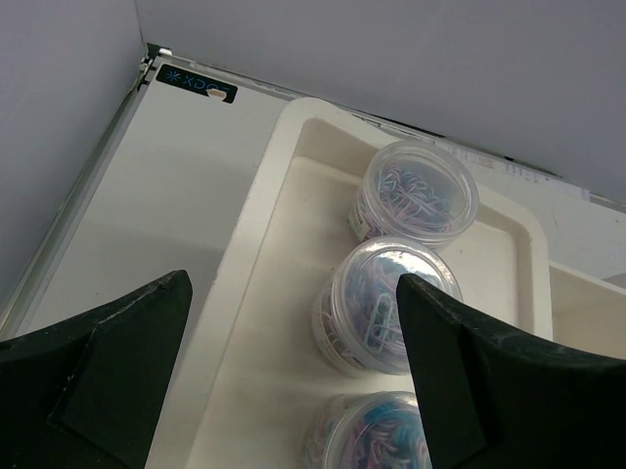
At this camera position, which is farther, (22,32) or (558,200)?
(558,200)

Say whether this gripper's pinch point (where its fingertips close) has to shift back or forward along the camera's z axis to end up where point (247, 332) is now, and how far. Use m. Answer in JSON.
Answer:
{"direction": "forward", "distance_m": 0.044}

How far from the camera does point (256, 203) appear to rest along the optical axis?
0.607 feet

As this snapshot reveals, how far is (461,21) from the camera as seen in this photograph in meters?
0.466

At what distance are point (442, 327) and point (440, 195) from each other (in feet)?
0.381

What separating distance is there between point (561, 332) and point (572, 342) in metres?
0.012

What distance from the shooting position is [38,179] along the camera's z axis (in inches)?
16.43

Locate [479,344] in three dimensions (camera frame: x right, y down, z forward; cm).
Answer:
(3.6, 2.2, 8.0)

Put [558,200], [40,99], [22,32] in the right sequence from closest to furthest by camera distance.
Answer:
[22,32], [40,99], [558,200]

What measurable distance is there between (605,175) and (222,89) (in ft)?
2.134

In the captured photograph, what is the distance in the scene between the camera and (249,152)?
1.716 ft

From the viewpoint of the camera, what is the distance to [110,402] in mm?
92

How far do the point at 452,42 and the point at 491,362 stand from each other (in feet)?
1.724

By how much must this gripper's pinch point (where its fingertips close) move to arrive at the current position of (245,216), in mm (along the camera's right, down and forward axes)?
(-23, -27, 32)

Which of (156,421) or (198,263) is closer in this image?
(156,421)

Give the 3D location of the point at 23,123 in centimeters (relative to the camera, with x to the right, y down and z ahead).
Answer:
(-27.5, -11.2, 37.0)

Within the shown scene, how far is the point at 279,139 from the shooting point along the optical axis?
0.662 feet

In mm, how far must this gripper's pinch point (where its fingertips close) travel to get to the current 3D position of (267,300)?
57

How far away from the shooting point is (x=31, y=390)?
6.7cm

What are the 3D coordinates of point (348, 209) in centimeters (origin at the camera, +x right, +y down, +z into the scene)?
(2.6, -1.7, 23.6)

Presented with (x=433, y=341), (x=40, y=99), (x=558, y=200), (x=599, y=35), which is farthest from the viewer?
(x=558, y=200)

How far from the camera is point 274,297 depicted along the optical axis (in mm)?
204

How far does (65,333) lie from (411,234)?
147mm

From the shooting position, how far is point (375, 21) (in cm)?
48.6

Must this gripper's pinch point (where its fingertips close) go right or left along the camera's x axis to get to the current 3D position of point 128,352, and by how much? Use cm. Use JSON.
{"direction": "left", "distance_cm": 4.2}

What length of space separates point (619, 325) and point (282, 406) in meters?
0.270

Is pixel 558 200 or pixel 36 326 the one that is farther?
pixel 558 200
